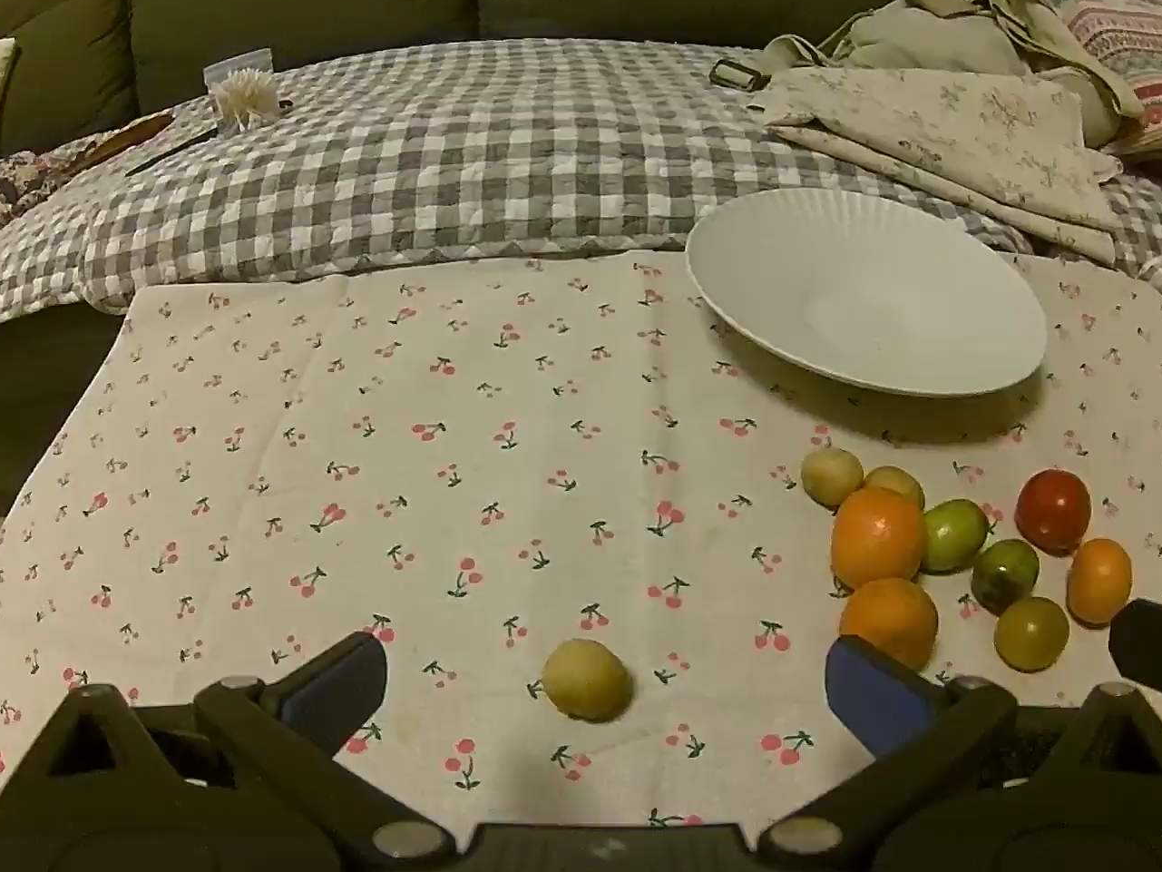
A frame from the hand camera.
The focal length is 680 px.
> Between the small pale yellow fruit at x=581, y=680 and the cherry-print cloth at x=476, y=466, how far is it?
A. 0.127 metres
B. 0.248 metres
A.
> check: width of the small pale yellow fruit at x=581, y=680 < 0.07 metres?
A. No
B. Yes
B.
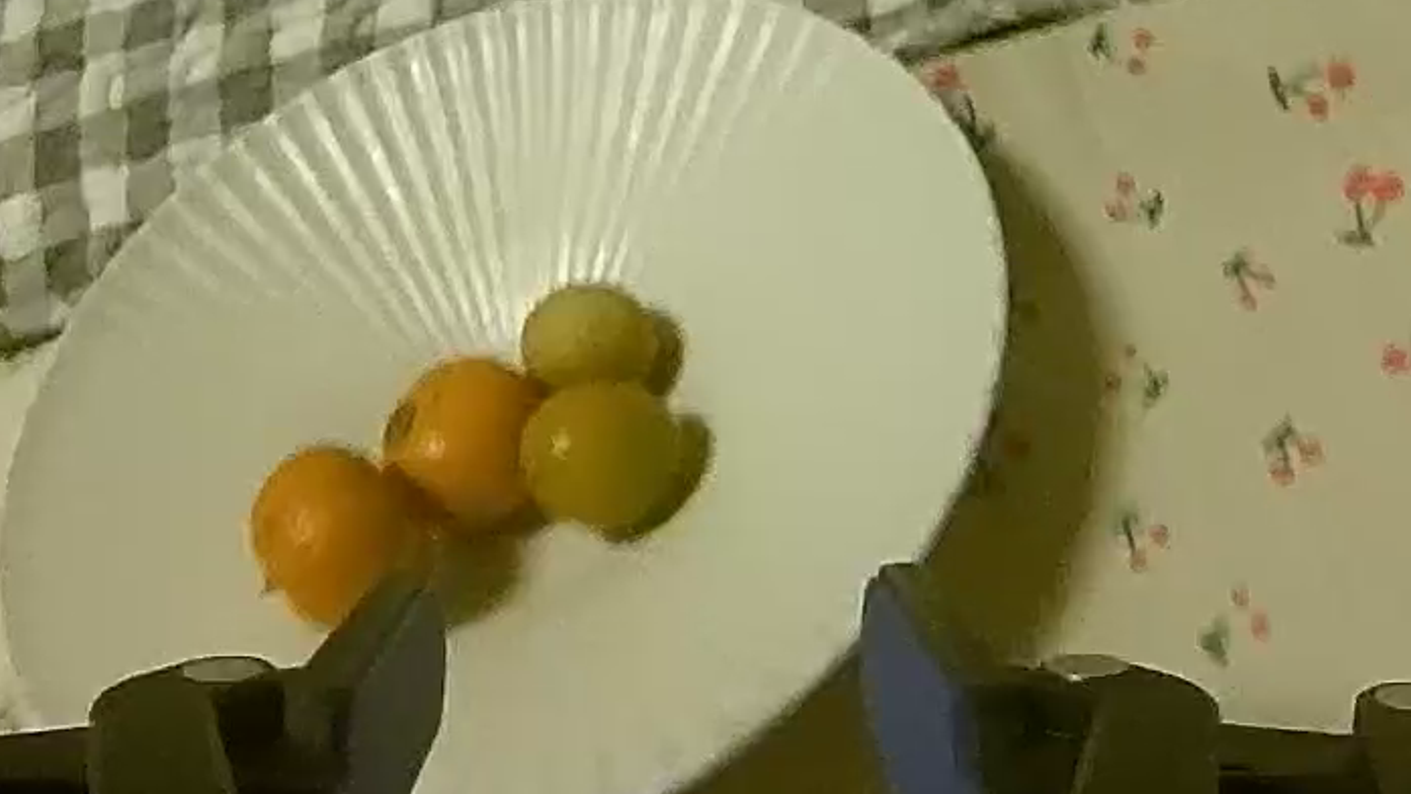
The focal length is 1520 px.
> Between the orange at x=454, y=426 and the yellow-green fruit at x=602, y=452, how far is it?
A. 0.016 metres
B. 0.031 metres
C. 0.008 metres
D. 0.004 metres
B.
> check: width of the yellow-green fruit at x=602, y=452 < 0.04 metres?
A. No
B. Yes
B.
